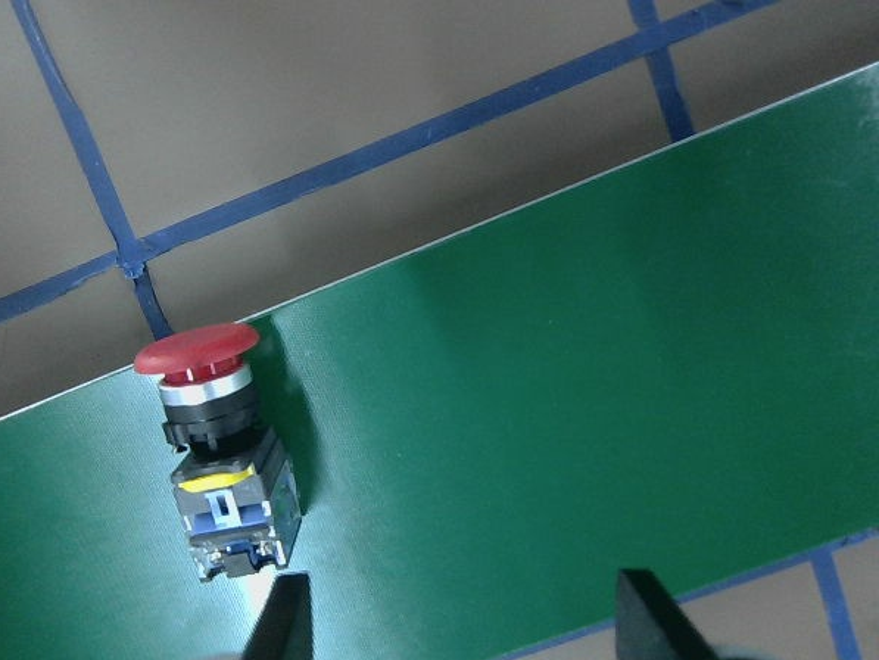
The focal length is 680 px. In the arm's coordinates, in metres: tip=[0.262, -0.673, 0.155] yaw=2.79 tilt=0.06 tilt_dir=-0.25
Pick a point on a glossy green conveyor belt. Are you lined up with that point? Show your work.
Glossy green conveyor belt: at (622, 374)
Spot straight below the gripper: (459, 495)
Error right in the image ~ 0.057 m
Error up in the image ~ 0.043 m
Image right, in the arm's axes = (cos(yaw), sin(yaw)) = (cos(2.79), sin(2.79)) = (-0.939, 0.344)
Image up, in the arm's axes = (-sin(yaw), cos(yaw)) = (-0.344, -0.939)
Move = error right * image right + error up * image up = 0.057 * (-0.939, 0.344) + 0.043 * (-0.344, -0.939) = (-0.068, -0.021) m
New position = tip + move = (0.262, -0.673) + (-0.068, -0.021) = (0.194, -0.694) m
Length of the move = sqrt((-0.068)**2 + (-0.021)**2) = 0.071 m
Lined up (within 0.02 m)? 0.071 >= 0.02, so no
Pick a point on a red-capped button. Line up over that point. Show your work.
Red-capped button: at (199, 354)
Spot straight below the gripper: (459, 495)
Error right in the image ~ -0.082 m
Error up in the image ~ 0.054 m
Image right, in the arm's axes = (cos(yaw), sin(yaw)) = (cos(2.79), sin(2.79)) = (-0.939, 0.344)
Image up, in the arm's axes = (-sin(yaw), cos(yaw)) = (-0.344, -0.939)
Move = error right * image right + error up * image up = -0.082 * (-0.939, 0.344) + 0.054 * (-0.344, -0.939) = (0.058, -0.079) m
New position = tip + move = (0.262, -0.673) + (0.058, -0.079) = (0.320, -0.752) m
Length of the move = sqrt(0.058**2 + (-0.079)**2) = 0.098 m
Lined up before moving (within 0.02 m)? 0.098 >= 0.02, so no
